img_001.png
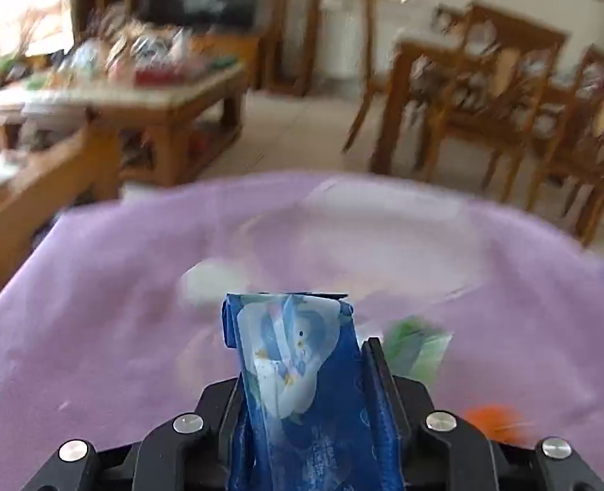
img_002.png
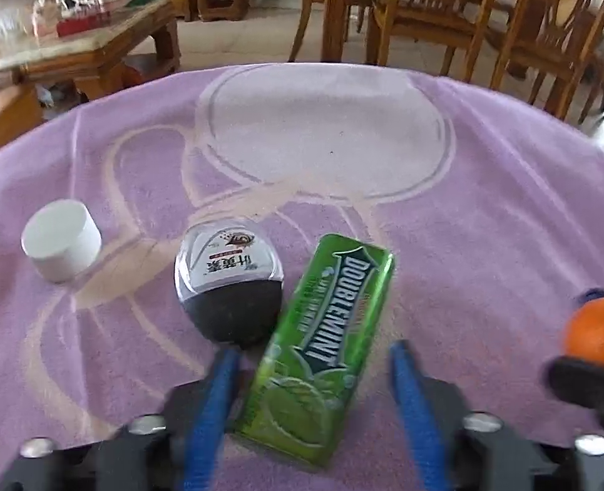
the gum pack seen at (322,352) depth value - 0.1 metres
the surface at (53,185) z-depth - 0.2 metres
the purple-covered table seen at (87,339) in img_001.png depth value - 0.2 metres
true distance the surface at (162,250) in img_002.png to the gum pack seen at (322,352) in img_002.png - 0.1 metres
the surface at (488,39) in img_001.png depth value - 1.4 metres
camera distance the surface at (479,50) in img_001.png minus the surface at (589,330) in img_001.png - 1.2 metres
